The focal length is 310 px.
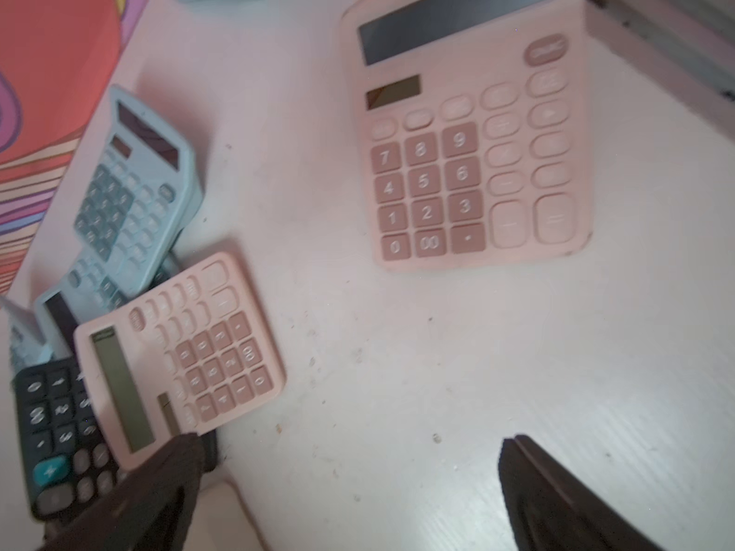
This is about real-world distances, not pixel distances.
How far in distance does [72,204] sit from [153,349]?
246mm

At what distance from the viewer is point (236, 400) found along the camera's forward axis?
243mm

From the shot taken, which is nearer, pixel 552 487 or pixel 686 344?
pixel 552 487

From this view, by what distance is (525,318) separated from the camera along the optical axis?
0.187m

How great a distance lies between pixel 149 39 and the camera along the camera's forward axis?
0.988 ft

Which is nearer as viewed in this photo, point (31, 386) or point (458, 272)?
point (458, 272)

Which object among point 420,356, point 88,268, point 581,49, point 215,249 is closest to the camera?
point 581,49

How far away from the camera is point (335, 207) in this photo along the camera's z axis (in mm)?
230

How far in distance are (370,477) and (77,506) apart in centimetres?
24.4

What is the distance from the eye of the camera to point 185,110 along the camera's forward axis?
0.929 ft

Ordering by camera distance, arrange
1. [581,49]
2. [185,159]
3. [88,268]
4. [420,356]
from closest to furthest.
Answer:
[581,49]
[420,356]
[185,159]
[88,268]

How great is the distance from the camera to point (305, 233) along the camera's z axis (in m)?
0.239

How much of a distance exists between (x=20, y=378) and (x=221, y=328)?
180 millimetres

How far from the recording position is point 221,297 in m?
0.246

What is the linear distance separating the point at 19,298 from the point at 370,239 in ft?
1.712

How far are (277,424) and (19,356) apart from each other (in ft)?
1.232

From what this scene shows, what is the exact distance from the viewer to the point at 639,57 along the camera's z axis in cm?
17.1

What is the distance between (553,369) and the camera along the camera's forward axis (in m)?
0.182

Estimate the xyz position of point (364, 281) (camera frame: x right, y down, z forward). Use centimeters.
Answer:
(-0.3, 0.4, 22.3)

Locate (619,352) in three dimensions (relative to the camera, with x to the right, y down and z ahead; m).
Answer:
(0.134, 0.038, 0.171)

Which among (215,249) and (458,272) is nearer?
(458,272)

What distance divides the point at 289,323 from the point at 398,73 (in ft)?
0.582

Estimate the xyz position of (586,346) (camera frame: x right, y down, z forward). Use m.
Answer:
(0.120, 0.037, 0.177)
